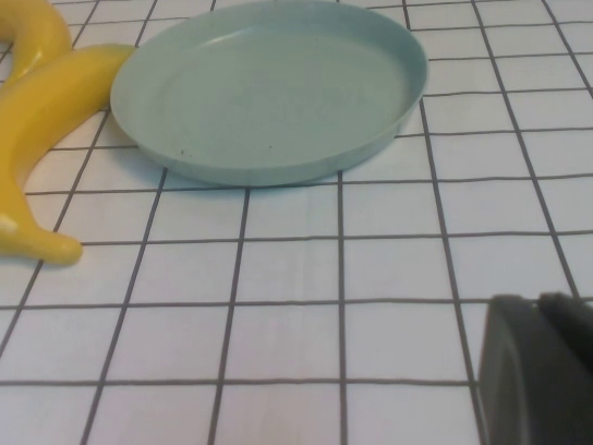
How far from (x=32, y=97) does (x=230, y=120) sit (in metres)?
0.110

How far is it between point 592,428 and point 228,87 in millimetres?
362

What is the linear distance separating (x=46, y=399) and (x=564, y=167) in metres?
0.270

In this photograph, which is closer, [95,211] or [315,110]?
[95,211]

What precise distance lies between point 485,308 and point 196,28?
10.87 inches

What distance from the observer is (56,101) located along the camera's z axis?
14.42 inches

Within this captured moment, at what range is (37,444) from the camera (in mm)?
243

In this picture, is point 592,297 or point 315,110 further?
point 315,110

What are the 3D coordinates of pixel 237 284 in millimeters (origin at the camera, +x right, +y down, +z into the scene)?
(-27, 28, 297)

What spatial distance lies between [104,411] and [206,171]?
13.1 centimetres

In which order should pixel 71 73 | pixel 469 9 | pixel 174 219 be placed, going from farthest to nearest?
pixel 469 9
pixel 71 73
pixel 174 219

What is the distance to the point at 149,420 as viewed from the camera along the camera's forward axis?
24.9cm

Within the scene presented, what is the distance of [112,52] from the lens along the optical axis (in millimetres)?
401

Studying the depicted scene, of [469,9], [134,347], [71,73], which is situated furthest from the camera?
[469,9]

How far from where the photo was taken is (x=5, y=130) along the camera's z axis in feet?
1.098

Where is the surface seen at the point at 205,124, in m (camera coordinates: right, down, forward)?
(-0.054, -0.057, 0.383)

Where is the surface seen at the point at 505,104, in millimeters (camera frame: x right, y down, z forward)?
(122, -69, 389)

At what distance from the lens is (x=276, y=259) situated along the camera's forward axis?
0.307m

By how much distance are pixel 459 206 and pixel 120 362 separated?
176 millimetres

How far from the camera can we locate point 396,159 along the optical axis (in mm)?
357

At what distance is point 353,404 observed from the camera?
25.1 cm

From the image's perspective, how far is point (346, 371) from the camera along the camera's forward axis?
26.1cm

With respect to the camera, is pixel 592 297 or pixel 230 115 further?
pixel 230 115
